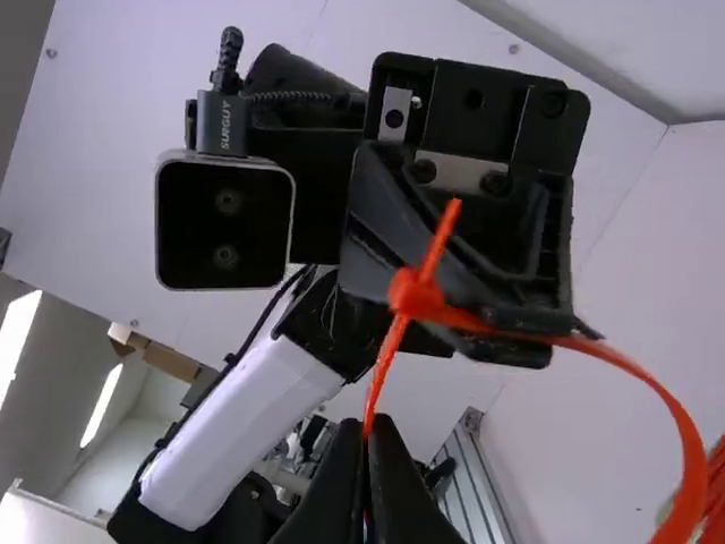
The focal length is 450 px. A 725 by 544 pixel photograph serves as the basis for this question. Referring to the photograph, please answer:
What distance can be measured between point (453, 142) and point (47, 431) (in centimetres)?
409.8

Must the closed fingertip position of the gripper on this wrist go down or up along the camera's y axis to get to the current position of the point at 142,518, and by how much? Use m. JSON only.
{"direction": "down", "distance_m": 0.131}

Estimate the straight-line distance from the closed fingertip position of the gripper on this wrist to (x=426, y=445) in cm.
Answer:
87.8

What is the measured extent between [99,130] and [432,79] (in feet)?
2.55

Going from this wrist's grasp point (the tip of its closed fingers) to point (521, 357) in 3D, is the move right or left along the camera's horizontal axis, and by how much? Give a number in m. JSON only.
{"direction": "right", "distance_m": 0.027}

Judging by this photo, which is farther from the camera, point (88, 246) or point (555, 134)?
point (88, 246)

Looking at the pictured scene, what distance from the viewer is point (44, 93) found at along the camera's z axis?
0.72 m

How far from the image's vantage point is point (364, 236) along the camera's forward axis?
0.13m

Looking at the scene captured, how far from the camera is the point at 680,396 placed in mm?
507

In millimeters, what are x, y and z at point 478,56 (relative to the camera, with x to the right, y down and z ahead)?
(188, -362, 723)

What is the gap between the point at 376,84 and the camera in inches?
5.65

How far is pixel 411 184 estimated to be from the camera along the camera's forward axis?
0.369ft

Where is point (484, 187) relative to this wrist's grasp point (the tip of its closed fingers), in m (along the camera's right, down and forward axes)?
(0.035, -0.061, 0.036)

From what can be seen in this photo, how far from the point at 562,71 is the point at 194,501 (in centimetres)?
79.0

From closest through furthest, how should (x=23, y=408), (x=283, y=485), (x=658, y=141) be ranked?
(x=658, y=141) → (x=283, y=485) → (x=23, y=408)

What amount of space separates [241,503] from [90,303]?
620 millimetres

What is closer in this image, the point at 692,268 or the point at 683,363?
the point at 683,363

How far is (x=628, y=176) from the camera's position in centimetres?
76.7

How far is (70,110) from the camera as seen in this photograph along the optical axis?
0.73 m

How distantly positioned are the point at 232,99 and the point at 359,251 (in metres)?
0.06

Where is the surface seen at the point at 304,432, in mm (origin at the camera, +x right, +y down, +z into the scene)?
(-247, 640, 1831)

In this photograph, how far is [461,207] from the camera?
12.6cm

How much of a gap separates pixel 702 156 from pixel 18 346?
3226mm

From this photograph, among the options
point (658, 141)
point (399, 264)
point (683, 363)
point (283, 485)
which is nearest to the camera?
point (399, 264)

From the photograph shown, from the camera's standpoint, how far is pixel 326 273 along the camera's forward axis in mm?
232

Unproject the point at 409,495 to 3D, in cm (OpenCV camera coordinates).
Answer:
(0.6, 3.0, 6.1)

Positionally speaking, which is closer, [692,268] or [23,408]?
[692,268]
